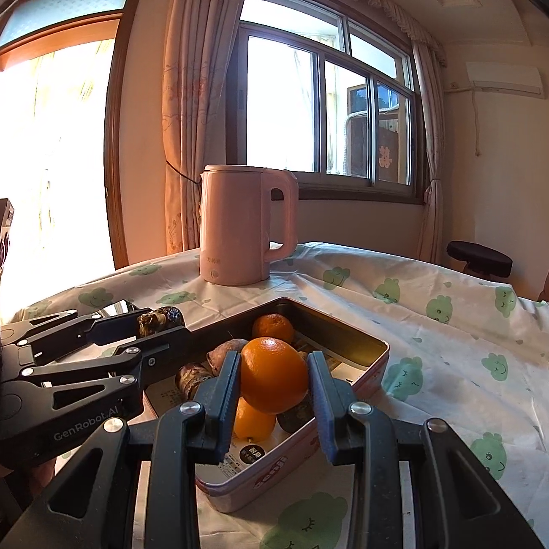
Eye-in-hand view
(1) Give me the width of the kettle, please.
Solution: Roughly 6.7 in.
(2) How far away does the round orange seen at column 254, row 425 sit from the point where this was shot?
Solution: The camera is 6.7 in from the round orange seen at column 254, row 425.
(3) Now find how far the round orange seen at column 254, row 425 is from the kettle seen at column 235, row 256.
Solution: Roughly 13.0 in.
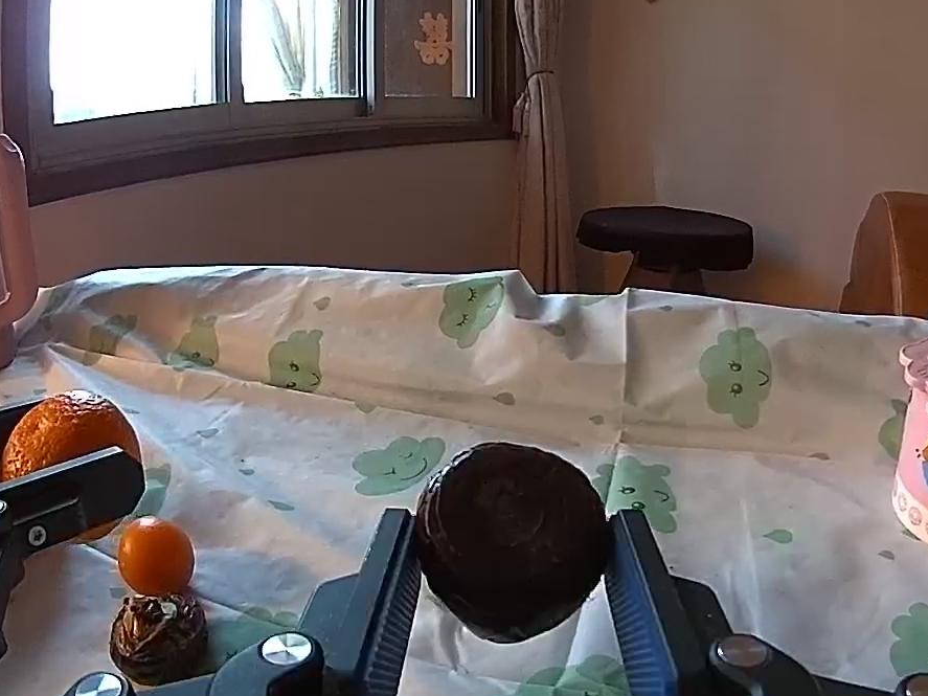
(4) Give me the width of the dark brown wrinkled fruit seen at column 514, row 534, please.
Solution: Roughly 1.4 in.
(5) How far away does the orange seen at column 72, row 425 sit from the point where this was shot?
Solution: The camera is 5.8 in from the orange seen at column 72, row 425.
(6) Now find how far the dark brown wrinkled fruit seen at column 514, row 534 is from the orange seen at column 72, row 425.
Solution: Roughly 5.0 in.
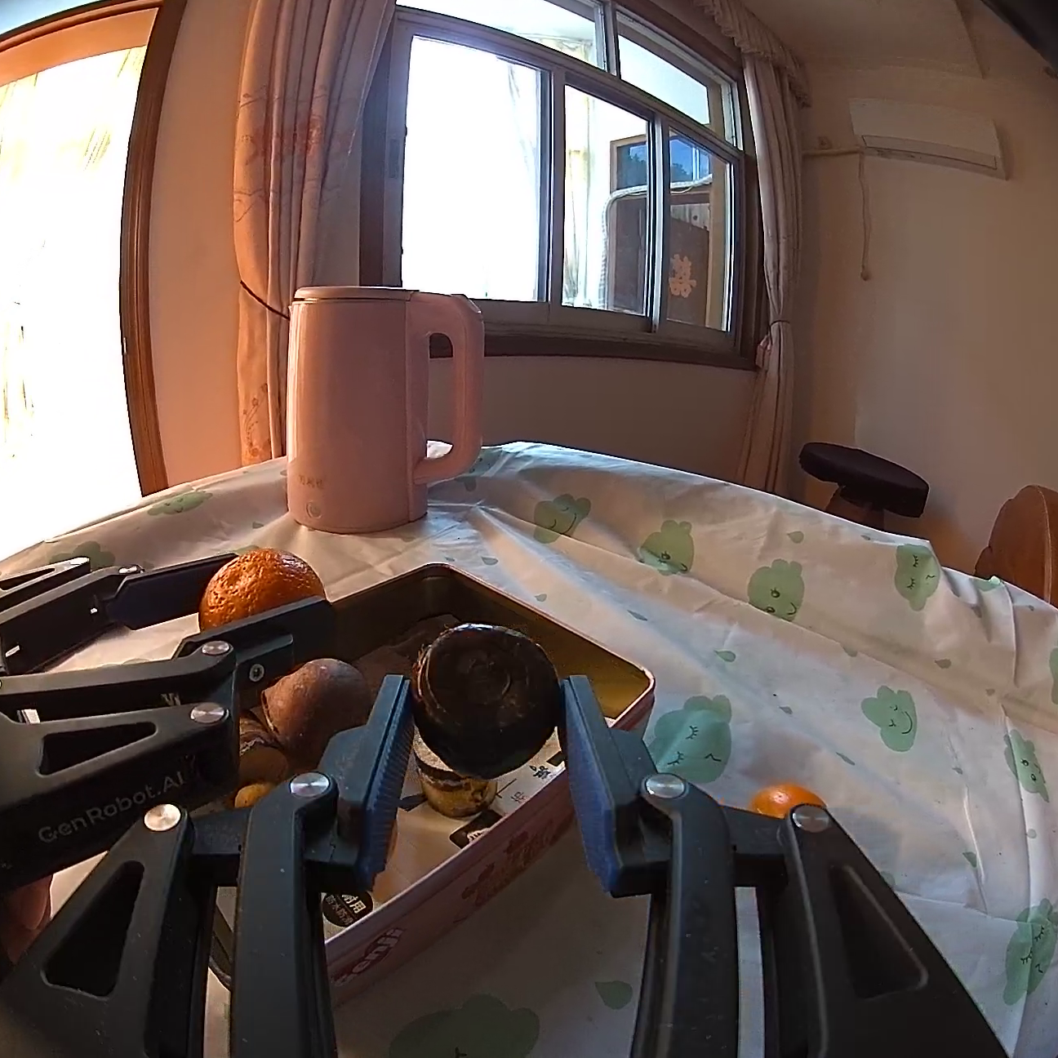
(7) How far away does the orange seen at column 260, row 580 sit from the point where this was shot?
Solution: The camera is 5.8 in from the orange seen at column 260, row 580.
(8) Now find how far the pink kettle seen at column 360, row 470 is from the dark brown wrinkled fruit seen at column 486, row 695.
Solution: Roughly 13.5 in.
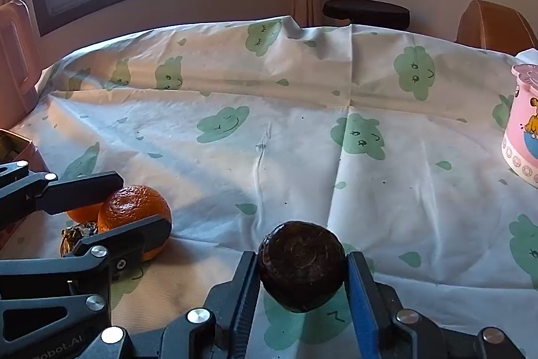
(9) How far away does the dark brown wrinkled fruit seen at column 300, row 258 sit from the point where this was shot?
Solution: The camera is 4.4 in from the dark brown wrinkled fruit seen at column 300, row 258.
